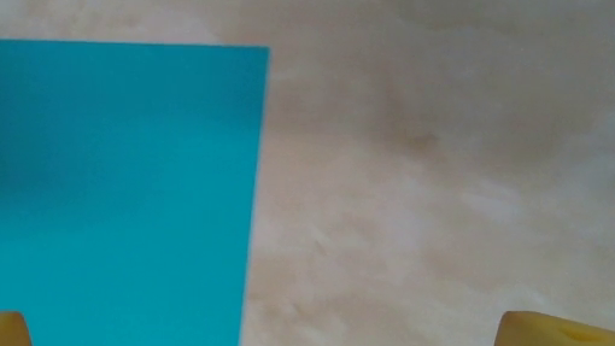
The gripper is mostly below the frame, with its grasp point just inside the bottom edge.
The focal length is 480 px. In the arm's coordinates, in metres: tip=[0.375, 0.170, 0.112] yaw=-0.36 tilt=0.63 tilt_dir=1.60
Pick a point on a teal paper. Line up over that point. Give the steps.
Teal paper: at (76, 185)
Where the gripper would land: (329, 274)
Error right in the picture ~ -0.118 m
Error up in the picture ~ 0.038 m
Picture right, in the arm's axes = (cos(yaw), sin(yaw)) = (cos(-0.36), sin(-0.36)) = (0.936, -0.352)
Picture up, in the arm's axes = (-sin(yaw), cos(yaw)) = (0.352, 0.936)
Move = error right * picture right + error up * picture up = -0.118 * (0.936, -0.352) + 0.038 * (0.352, 0.936) = (-0.097, 0.077) m
Goal = tip + move = (0.375, 0.170) + (-0.097, 0.077) = (0.278, 0.247) m
Length of the move = sqrt((-0.097)**2 + 0.077**2) = 0.124 m
Already lined up (within 0.02 m)? 0.124 >= 0.02, so no
